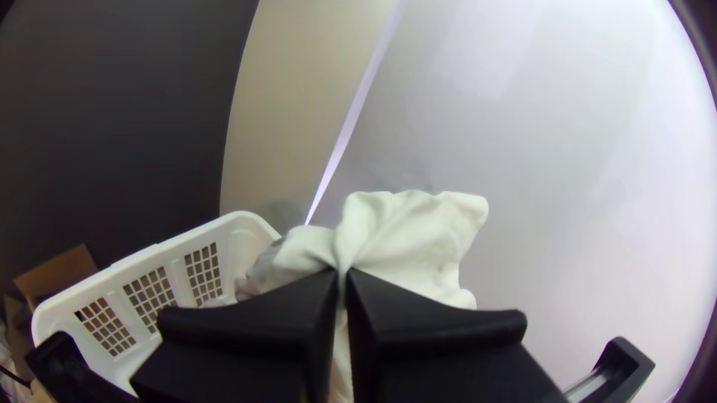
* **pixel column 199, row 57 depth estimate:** 67.5 centimetres
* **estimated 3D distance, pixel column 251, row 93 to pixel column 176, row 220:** 68.5 centimetres
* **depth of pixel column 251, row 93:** 83.1 centimetres
